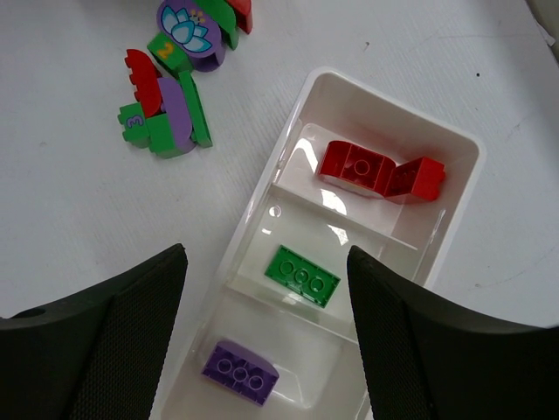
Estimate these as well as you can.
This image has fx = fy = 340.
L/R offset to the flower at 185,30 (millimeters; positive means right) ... -78
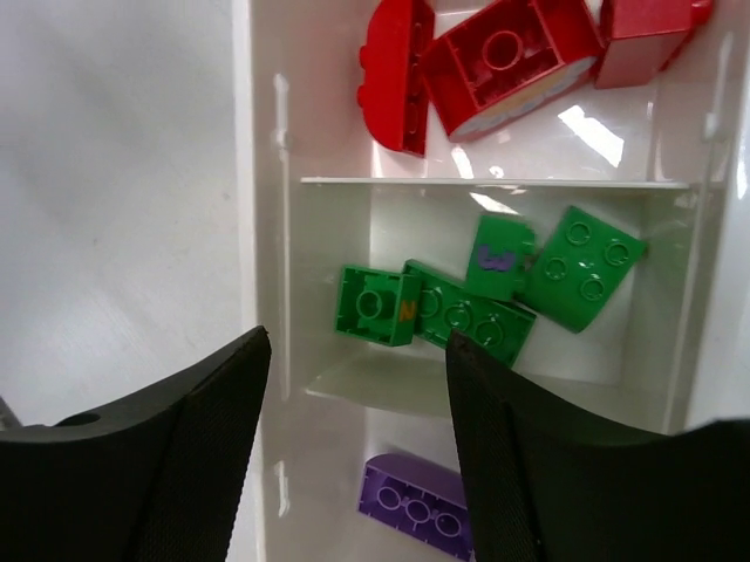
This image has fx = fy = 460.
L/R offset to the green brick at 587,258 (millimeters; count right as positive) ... +89
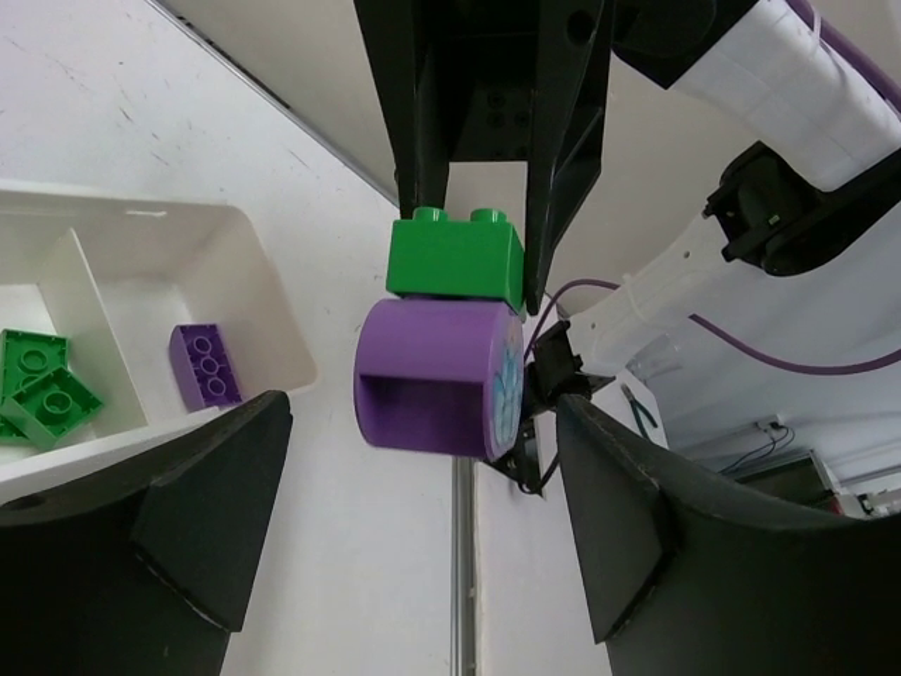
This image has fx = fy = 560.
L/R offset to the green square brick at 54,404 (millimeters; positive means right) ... -207
